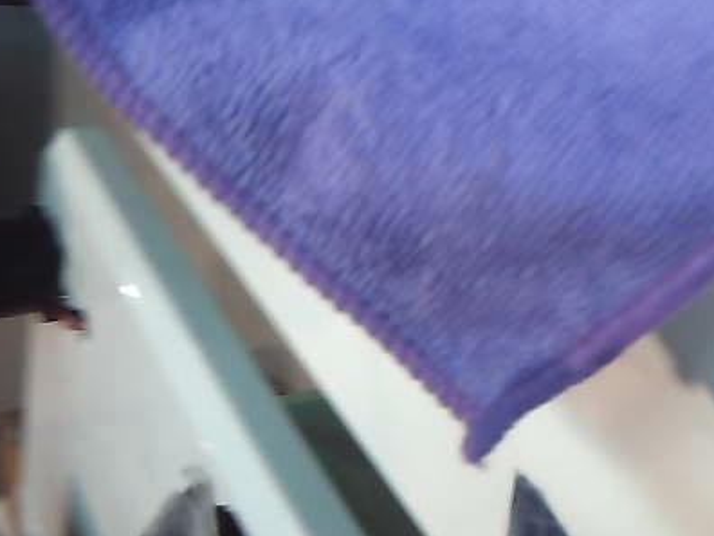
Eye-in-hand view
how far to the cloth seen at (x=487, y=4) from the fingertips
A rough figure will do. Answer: 8cm
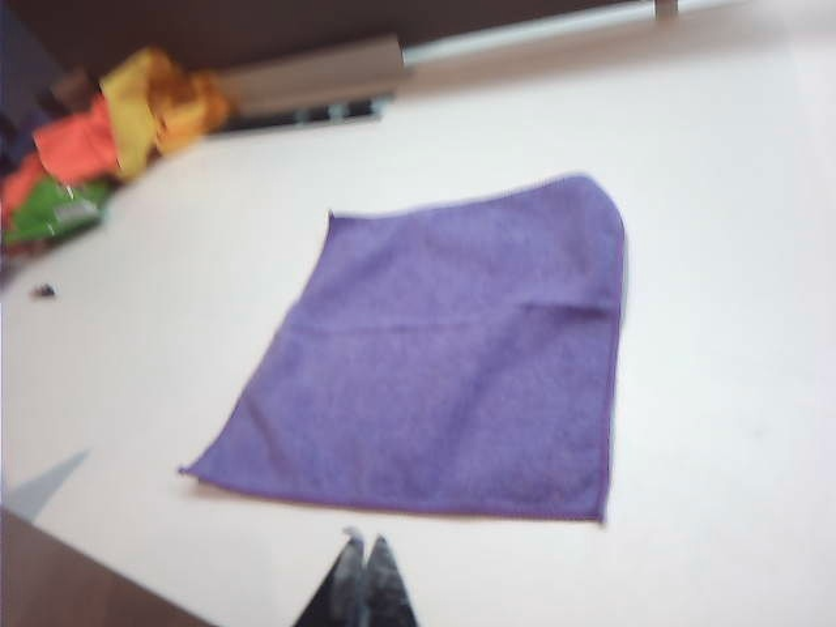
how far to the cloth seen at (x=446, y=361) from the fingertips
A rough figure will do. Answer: 33cm
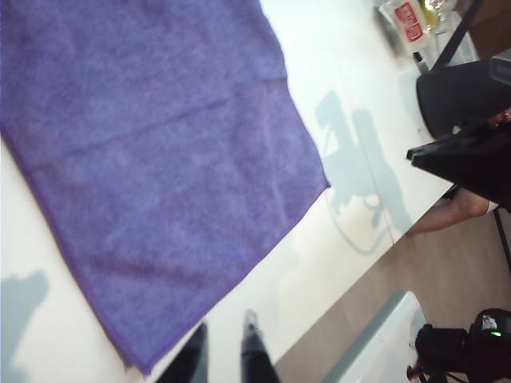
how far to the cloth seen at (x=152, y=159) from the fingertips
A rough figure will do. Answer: 19cm
